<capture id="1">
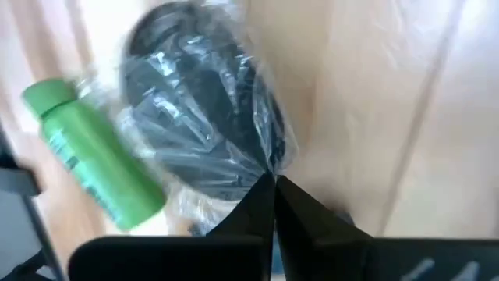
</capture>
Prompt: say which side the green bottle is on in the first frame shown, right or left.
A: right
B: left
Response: B

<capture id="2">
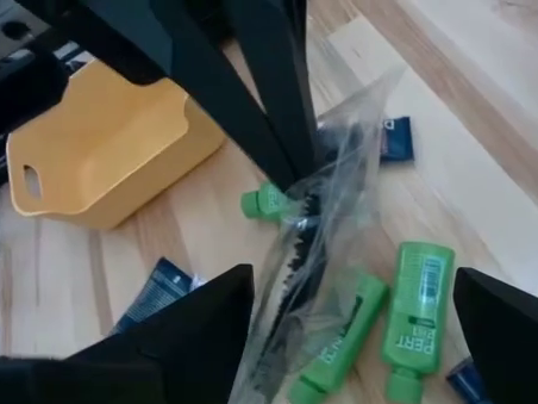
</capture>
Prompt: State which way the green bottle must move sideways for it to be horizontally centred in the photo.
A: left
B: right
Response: A

